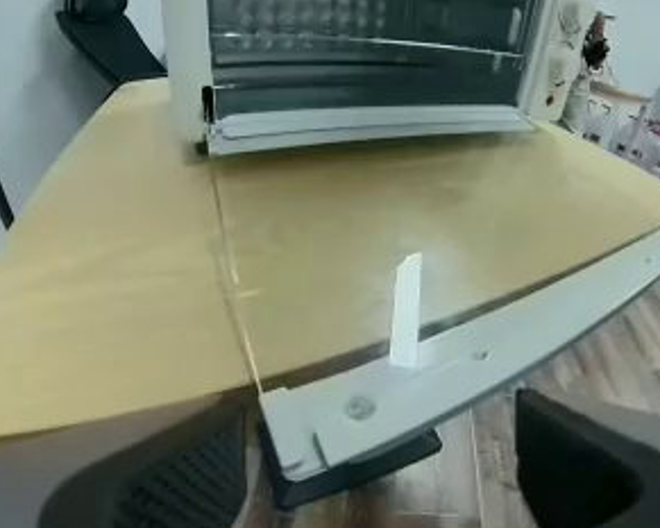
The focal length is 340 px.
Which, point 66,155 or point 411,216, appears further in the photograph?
point 66,155

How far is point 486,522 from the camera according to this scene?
61.9 cm

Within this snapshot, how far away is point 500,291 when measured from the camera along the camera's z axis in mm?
156

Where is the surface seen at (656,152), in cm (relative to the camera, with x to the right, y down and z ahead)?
(281.4, -92.2, 207.0)

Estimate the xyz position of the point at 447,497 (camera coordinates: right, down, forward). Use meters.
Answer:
(0.248, 0.536, 0.673)

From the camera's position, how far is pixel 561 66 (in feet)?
0.92

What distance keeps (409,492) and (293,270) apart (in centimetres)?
75.7

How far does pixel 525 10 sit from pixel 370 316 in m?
0.36

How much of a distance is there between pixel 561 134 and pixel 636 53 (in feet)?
11.01

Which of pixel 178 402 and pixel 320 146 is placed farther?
pixel 320 146

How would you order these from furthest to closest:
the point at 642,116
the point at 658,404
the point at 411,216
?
1. the point at 642,116
2. the point at 658,404
3. the point at 411,216

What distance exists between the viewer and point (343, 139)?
246 mm

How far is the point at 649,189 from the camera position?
259 millimetres

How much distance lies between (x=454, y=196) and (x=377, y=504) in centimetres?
73.1

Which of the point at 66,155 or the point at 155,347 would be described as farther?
the point at 66,155

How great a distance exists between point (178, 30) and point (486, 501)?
0.95m

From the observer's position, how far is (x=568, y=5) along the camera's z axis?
0.24 m

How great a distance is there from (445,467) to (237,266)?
0.80m

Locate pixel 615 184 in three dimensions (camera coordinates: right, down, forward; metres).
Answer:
(0.278, -0.074, 0.259)

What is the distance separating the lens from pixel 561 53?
0.895ft

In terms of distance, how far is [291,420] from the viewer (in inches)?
4.39

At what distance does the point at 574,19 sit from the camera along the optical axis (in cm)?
24.2

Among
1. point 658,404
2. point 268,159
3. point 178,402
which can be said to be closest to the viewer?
point 178,402
